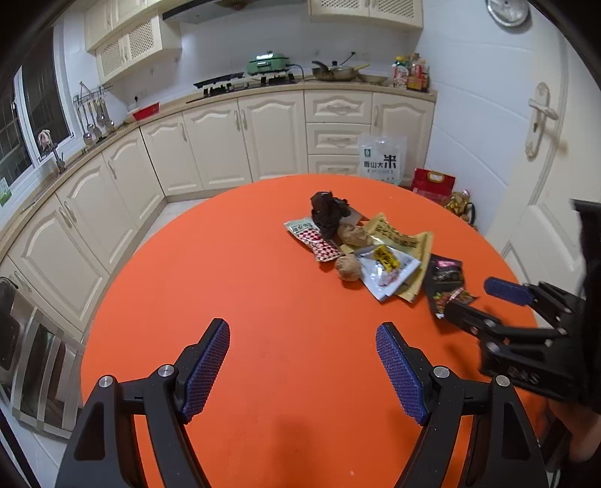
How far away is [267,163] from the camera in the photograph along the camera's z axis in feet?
5.20

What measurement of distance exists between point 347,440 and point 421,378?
0.14 m

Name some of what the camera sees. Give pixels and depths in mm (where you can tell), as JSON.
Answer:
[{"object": "chair", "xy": [38, 357]}, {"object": "red-and-white wrapper", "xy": [316, 240], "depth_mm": 304}, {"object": "crumpled black bag", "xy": [329, 210], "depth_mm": 286}, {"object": "gold wrapper", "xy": [398, 235], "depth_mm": 267}, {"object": "white pouch", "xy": [387, 270], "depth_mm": 250}, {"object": "round orange table", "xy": [225, 282], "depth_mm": 281}]

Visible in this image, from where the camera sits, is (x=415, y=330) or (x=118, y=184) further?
(x=118, y=184)

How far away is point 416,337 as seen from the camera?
8.37 inches

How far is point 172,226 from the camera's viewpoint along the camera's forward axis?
37.7cm

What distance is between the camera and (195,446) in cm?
15.2

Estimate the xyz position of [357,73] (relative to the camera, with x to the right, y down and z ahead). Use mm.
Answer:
(394, -1312, 1233)

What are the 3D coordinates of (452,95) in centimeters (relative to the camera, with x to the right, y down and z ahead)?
(85.2, -93.5, 87.2)

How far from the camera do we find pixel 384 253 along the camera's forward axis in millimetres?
261

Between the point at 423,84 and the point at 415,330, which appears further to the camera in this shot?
the point at 423,84

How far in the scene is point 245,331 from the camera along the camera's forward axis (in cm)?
23.4

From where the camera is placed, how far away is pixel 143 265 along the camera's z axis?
0.32 metres

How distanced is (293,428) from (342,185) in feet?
1.25

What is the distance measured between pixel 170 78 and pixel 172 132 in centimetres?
79.2

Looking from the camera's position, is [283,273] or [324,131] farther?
[324,131]

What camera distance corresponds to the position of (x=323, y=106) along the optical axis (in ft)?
4.11

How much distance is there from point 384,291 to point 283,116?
145.5 centimetres
